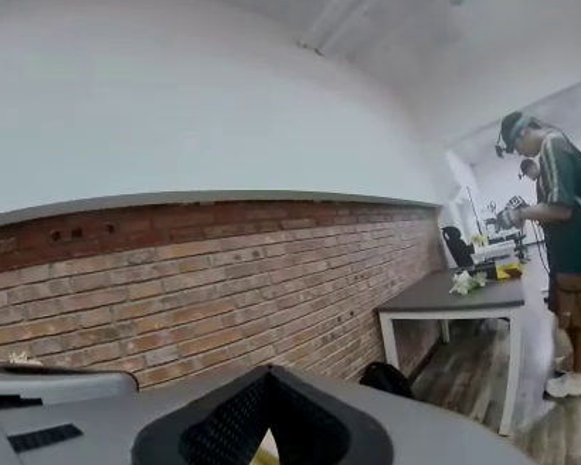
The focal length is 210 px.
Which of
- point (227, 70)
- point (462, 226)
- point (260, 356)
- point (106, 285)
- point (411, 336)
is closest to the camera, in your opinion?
point (106, 285)

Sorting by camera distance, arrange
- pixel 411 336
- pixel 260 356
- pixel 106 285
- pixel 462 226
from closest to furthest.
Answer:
pixel 106 285, pixel 260 356, pixel 411 336, pixel 462 226

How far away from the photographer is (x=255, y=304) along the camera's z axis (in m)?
0.837

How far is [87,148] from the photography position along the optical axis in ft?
1.664

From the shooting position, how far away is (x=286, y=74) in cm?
123.4

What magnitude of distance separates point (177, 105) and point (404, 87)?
3047mm

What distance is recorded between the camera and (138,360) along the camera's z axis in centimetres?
52.4

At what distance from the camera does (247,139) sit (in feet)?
2.903

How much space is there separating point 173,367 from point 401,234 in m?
1.859

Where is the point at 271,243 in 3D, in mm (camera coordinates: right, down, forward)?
(-87, 48, 970)

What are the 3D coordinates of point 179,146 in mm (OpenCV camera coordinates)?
(-393, -321, 699)

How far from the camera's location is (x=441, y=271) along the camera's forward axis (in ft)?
6.121

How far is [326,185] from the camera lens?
3.586 ft

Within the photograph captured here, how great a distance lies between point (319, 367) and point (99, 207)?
1.146 metres

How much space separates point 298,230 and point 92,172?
888 millimetres

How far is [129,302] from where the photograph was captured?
0.573 m

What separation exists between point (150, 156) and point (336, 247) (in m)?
1.001

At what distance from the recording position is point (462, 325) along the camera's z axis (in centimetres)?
202.3

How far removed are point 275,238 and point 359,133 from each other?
1.061 meters

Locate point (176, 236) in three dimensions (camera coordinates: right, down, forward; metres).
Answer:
(-0.425, 0.005, 0.735)

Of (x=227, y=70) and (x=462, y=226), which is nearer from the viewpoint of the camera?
(x=227, y=70)

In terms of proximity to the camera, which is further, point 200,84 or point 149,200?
point 200,84

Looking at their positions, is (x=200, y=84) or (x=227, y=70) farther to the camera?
(x=227, y=70)
